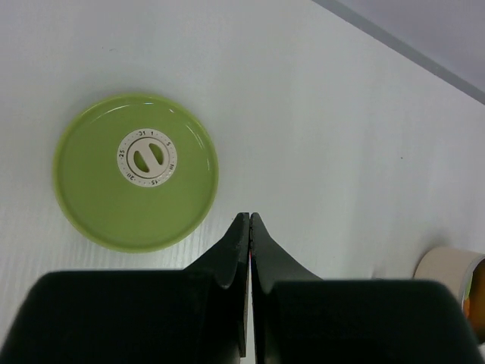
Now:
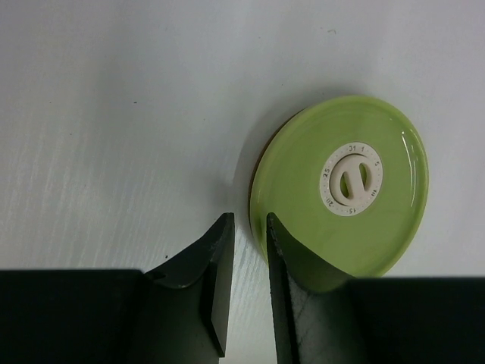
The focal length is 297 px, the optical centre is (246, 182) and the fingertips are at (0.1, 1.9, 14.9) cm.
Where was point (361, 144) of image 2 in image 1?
[149, 129]
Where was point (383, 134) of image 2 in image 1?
[168, 122]
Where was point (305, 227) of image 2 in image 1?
[111, 197]
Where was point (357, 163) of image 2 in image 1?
[146, 143]
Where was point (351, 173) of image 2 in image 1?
[142, 151]
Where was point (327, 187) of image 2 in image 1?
[126, 165]
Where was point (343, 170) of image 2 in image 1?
[135, 149]
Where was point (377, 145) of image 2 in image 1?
[165, 130]
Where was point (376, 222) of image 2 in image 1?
[179, 190]
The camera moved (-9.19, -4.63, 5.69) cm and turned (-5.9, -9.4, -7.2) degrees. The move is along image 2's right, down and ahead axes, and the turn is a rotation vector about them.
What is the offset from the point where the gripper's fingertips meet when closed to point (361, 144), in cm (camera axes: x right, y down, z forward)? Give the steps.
Same point in image 1: (149, 129)
Lens distortion: small
With the camera's turn undone = (149, 129) rotated by (5.9, 9.4, 7.2) degrees = (208, 91)
Shift in x = 208 − 361 = -153 px
Pixels from centre = 208 − 246 = -38 px
Depth = (focal length × move right − pixels from centre × move ahead) ÷ shift = (297 × (-9.19) − (-38) × 5.69) ÷ (-153) = (-2729.43 − (-216.22)) ÷ (-153) = -2513.21 ÷ (-153) = 16.4 cm
Right of the camera = (x − centre x) × depth ÷ focal length = (361 − 246) × 16.4 ÷ 297 = 6.4 cm
Down from the camera = (y − centre y) × depth ÷ focal length = (144 − 182) × 16.4 ÷ 297 = -2.1 cm
Offset = (right, down, depth) − fingertips = (6.4, -2.1, 16.4) − (0.1, 1.9, 14.9) = (6.3, -4.0, 1.5) cm
Between the fingers? no
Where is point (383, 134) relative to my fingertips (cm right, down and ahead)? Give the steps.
Same point in image 1: (168, 122)
Lens distortion: small
With the camera's turn undone = (168, 122) rotated by (5.9, 9.4, 7.2) degrees = (227, 85)
Shift in x = 227 − 383 = -156 px
Pixels from centre = 227 − 246 = -19 px
Depth = (focal length × move right − pixels from centre × move ahead) ÷ shift = (297 × (-9.19) − (-19) × 5.69) ÷ (-156) = (-2729.43 − (-108.11)) ÷ (-156) = -2621.32 ÷ (-156) = 16.8 cm
Right of the camera = (x − centre x) × depth ÷ focal length = (383 − 246) × 16.8 ÷ 297 = 7.7 cm
Down from the camera = (y − centre y) × depth ÷ focal length = (134 − 182) × 16.8 ÷ 297 = -2.7 cm
Offset = (right, down, depth) − fingertips = (7.7, -2.7, 16.8) − (0.1, 1.9, 14.9) = (7.6, -4.6, 1.9) cm
Between the fingers? no
